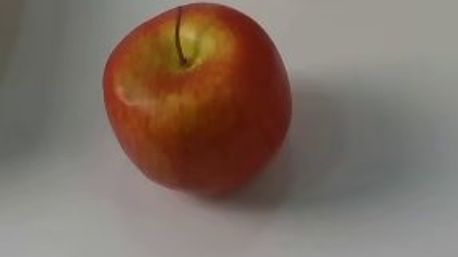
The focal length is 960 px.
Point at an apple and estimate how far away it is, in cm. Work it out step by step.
Location: (195, 82)
Endpoints: (158, 16), (242, 184)
Apparent size = sqrt((242 - 158)**2 + (184 - 16)**2) = 188 px
Real size ~ 8.2 cm
Depth = focal length * real size / apparent size = 960 * 8.2 / 188 = 41.9 cm
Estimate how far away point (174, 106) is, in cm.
38.7
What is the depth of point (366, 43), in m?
0.490
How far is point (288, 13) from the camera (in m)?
0.508
